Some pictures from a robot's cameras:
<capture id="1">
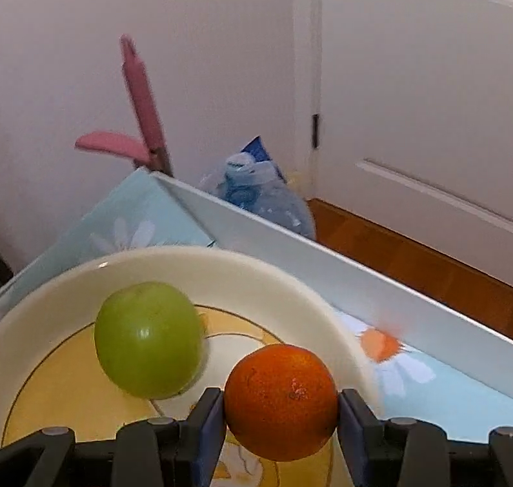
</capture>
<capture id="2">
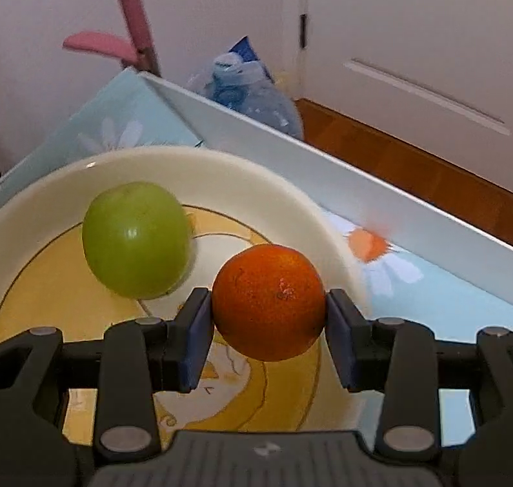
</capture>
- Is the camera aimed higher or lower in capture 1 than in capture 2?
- Higher
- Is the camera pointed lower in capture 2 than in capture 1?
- Yes
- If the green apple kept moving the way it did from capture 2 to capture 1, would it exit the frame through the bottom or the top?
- The bottom
